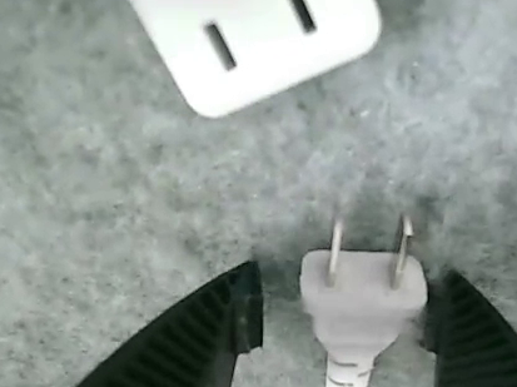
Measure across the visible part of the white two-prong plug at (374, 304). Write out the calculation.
Real size ≈ 2.3 cm
Edges: (312, 321), (427, 291)
Size in the image = √((427 - 312)² + (321 - 291)²) = 119 px
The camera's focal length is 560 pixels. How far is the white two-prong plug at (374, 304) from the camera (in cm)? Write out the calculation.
Distance from the camera = focal length · real size / size in the image = 560 · 2.3 / 119 = 10.8 cm
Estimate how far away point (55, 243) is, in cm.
11.9
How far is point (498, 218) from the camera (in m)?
0.108
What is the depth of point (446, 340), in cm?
9.9
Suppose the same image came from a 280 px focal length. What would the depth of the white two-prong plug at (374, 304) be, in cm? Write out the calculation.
Distance from the camera = focal length · real size / size in the image = 280 · 2.3 / 119 = 5.4 cm
